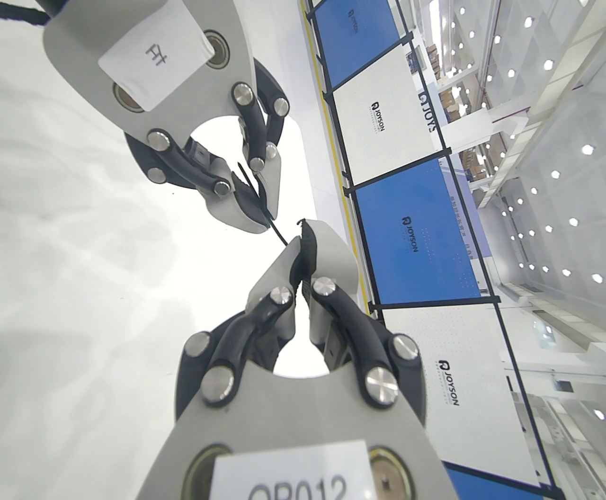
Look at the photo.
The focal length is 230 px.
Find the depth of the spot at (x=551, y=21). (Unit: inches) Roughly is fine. That's 144 inches.
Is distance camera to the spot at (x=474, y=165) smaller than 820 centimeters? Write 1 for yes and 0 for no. 1
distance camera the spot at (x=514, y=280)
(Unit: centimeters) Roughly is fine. Approximately 603 centimeters.
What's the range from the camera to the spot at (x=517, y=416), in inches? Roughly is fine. Estimated at 67 inches.
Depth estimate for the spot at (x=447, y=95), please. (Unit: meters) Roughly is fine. That's 4.88 meters.
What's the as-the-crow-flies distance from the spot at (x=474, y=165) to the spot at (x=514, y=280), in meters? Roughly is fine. ~3.48 meters
